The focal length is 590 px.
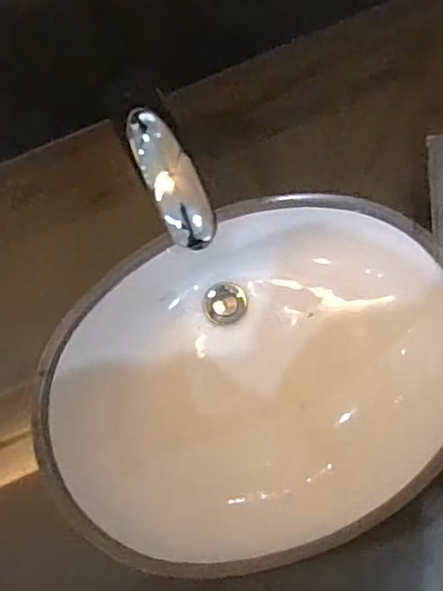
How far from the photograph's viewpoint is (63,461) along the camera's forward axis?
65.9 centimetres

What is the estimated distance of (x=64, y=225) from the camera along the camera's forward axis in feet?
2.102

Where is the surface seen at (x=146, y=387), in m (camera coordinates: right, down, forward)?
(-0.090, 0.116, 0.731)

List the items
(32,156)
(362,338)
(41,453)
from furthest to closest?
(362,338), (32,156), (41,453)

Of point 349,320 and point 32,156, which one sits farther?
point 349,320

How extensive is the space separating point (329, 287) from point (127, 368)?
0.270 metres

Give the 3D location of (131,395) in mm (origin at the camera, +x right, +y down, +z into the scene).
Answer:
(-107, 124, 722)

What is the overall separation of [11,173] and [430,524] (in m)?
0.540

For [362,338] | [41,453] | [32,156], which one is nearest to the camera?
[41,453]

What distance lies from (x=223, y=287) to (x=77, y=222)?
0.678 ft

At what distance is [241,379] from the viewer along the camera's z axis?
2.459ft

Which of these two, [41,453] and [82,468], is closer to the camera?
[41,453]

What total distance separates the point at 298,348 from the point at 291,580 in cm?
28.3

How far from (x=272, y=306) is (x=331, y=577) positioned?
33.6 cm

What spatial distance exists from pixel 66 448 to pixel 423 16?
0.596 m

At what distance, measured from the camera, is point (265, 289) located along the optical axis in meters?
0.759

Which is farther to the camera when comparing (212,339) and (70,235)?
(212,339)

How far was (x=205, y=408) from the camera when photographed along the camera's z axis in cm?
73.8

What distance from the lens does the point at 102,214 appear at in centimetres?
64.3

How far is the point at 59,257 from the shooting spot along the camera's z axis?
64.8 centimetres

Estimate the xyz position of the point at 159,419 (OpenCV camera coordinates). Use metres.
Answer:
(-0.074, 0.156, 0.725)

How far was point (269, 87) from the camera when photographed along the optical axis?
62.6 cm

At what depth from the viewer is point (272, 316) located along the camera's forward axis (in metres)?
0.757
